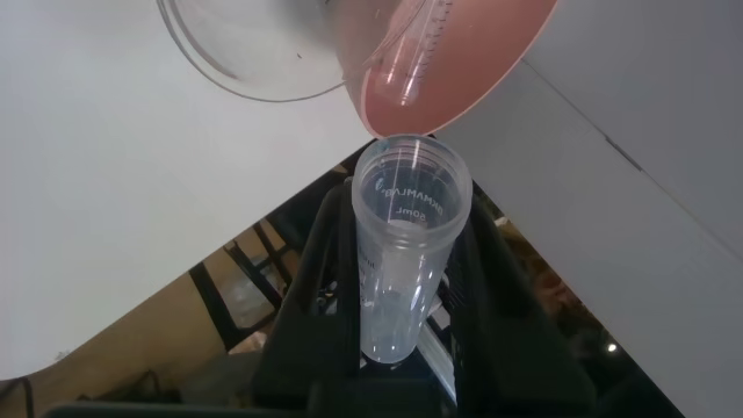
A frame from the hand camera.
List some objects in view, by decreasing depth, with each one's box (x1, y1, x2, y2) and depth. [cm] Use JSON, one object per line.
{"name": "clear graduated tube", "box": [374, 0, 455, 106], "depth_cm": 27.6}
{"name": "pink bowl", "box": [346, 0, 556, 137], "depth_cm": 27.4}
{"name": "clear glass dish", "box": [158, 0, 424, 102], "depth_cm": 22.6}

